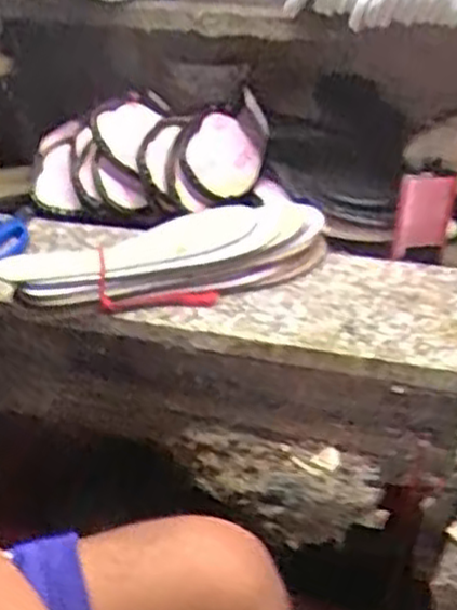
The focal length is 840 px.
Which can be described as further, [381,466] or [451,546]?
[381,466]

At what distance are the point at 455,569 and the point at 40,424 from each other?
1.261ft

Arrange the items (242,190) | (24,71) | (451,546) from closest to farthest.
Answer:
(451,546) < (242,190) < (24,71)

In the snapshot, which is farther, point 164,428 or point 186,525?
point 164,428

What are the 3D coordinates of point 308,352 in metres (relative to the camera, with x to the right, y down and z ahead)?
(0.059, 0.036, 0.627)

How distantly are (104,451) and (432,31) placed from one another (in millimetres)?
450

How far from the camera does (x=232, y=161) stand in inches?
33.67

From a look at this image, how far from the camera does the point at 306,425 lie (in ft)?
2.130

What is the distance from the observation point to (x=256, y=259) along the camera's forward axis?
70.6 cm

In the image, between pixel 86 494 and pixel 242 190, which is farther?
pixel 242 190

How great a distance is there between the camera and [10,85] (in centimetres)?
93.9

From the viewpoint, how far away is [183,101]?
1140mm

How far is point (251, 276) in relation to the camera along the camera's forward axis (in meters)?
0.701

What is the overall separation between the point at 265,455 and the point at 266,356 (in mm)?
78

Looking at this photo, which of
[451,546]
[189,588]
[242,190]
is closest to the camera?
[189,588]

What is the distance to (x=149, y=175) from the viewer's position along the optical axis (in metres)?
0.807

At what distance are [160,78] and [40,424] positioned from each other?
582mm

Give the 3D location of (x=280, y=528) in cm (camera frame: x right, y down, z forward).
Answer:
(4.1, 17.3, 63.8)

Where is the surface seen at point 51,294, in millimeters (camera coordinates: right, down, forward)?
(-142, -7, 674)

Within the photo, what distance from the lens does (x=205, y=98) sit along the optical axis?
1111 mm

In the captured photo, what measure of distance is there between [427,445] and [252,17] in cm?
42.3

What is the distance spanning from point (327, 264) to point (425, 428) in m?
0.180

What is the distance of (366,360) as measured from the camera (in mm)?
616
